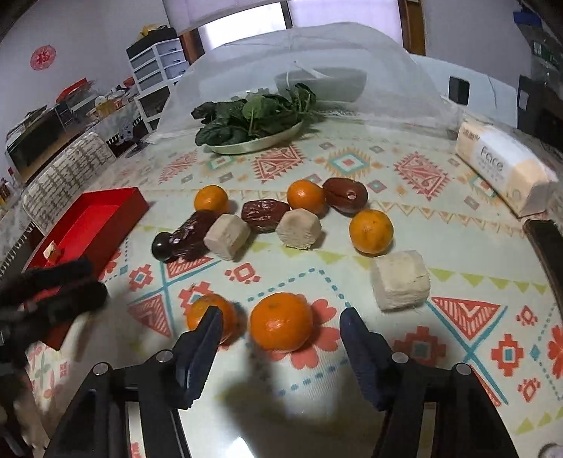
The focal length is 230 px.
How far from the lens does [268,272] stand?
177 millimetres

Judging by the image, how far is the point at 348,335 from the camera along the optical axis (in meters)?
0.094

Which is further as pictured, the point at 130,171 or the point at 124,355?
the point at 130,171

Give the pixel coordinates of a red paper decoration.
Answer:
(42, 58)

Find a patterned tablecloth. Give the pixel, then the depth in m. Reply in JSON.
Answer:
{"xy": [344, 162], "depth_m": 0.269}

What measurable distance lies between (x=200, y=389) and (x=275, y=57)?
57.5 centimetres

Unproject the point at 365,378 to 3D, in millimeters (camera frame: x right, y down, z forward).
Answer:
(32, 56, 71)

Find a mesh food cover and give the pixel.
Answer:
(303, 64)

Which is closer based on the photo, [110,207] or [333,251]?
[333,251]

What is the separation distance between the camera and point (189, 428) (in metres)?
0.098

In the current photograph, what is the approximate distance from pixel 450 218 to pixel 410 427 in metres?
0.202

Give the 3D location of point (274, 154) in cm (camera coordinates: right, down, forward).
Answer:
(-0.9, -10.4, 31.5)

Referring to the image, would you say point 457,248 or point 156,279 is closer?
point 457,248

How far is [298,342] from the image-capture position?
0.117 metres

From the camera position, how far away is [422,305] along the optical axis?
13.3 cm

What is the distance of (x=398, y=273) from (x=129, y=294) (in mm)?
229

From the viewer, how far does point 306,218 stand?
0.557 feet

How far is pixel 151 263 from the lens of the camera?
20.9cm

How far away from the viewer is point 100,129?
106.6 centimetres

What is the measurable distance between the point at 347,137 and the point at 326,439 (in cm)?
35.5
